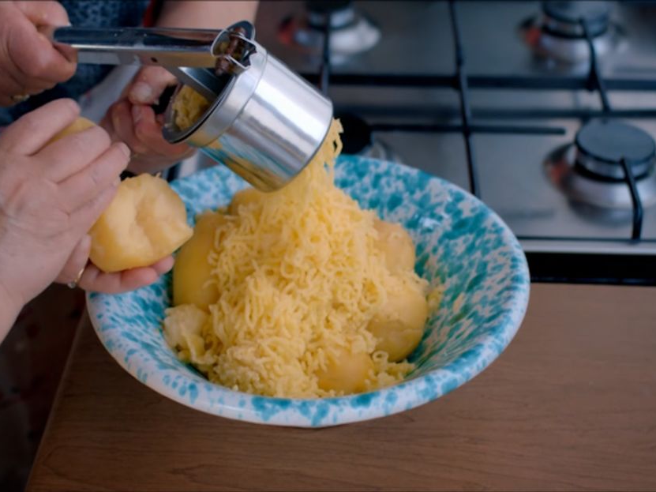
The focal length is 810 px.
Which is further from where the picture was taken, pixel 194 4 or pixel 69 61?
pixel 194 4

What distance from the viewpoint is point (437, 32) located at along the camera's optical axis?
1403mm

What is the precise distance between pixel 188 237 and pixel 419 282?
25 cm

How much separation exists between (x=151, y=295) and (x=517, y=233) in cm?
46

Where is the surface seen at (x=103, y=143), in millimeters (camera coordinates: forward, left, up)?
(677, 189, 86)

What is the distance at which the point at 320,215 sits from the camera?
0.83 m

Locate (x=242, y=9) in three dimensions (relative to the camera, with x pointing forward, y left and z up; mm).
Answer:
(1209, 128, 355)

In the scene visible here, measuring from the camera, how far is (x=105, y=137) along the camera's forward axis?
68 centimetres

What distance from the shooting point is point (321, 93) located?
31.1 inches

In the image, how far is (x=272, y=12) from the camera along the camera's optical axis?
1.42 m

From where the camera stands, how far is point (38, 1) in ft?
3.06

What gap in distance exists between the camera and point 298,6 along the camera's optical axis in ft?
4.64

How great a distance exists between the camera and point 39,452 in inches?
30.2

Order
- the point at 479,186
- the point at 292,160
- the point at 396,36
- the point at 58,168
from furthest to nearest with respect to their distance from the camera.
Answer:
the point at 396,36 > the point at 479,186 > the point at 292,160 > the point at 58,168

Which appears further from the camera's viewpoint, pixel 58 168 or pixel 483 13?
pixel 483 13

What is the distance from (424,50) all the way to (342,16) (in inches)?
5.9

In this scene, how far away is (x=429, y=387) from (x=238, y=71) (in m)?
0.31

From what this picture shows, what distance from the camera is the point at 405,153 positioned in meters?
1.15

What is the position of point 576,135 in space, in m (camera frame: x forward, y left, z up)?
(1.10, -0.33, 0.15)

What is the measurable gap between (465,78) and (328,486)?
27.7 inches

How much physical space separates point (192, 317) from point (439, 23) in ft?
2.76

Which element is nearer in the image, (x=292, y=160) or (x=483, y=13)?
(x=292, y=160)

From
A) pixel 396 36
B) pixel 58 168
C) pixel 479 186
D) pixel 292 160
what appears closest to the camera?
pixel 58 168
